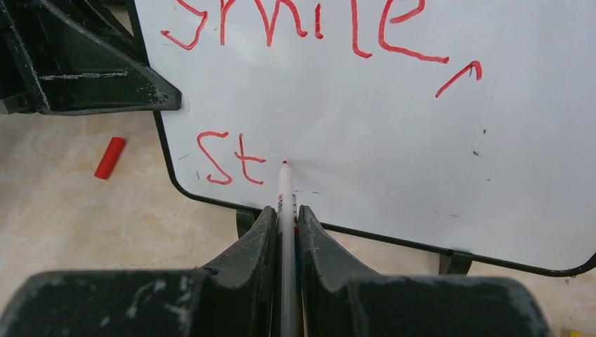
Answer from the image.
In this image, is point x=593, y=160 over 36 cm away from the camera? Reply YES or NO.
NO

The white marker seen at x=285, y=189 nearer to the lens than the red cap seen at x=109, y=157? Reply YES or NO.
YES

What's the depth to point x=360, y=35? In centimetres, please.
Point x=360, y=35 sits about 15.3 cm away.

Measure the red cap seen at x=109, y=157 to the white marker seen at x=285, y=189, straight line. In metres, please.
Somewhere around 0.210 m.

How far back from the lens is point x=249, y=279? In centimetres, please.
Its depth is about 6.4 cm.

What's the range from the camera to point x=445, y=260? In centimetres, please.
Around 21.7 cm.

